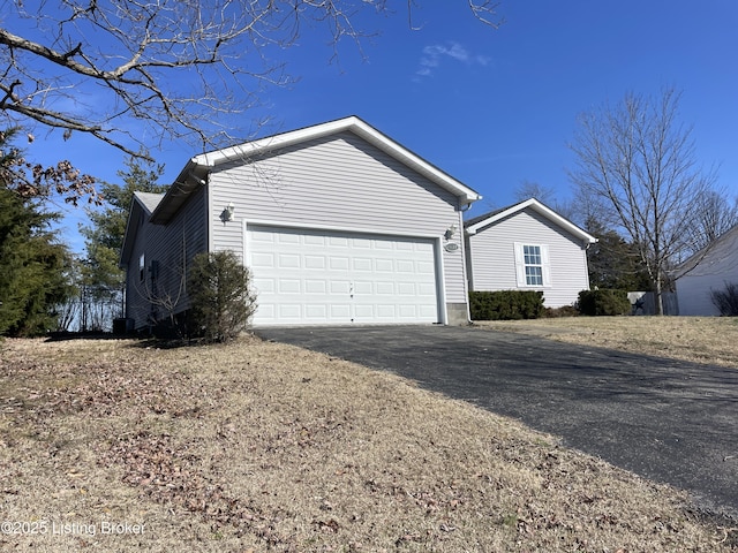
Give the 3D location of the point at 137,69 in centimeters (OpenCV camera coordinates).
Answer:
(-267, -239, 621)

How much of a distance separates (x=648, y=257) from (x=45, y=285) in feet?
68.2

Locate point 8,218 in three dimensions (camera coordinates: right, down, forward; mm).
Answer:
(-7391, -1194, 11031)

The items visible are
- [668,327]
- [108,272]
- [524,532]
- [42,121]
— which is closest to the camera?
[524,532]

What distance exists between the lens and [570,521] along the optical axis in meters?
3.30

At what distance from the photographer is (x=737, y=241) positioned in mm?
23219

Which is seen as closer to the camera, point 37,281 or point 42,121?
point 42,121

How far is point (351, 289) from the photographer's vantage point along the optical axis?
12.5 metres

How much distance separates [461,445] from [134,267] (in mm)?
19348

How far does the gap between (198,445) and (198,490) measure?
82 cm

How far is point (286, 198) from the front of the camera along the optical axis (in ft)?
39.3

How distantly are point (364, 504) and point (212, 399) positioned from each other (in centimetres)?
271

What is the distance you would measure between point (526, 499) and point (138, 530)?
7.91ft

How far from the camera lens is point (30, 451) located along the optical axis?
4.21 metres

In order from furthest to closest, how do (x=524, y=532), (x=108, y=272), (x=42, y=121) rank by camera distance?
(x=108, y=272), (x=42, y=121), (x=524, y=532)

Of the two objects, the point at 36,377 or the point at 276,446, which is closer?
the point at 276,446

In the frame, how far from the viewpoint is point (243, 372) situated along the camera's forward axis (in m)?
6.84

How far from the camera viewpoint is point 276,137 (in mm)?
11680

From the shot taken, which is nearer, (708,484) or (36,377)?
(708,484)

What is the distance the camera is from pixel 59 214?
50.2 feet

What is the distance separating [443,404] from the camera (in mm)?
5512

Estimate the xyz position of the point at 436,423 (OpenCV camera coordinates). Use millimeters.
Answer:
(620, 1352, 4945)

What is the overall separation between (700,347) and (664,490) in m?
7.19
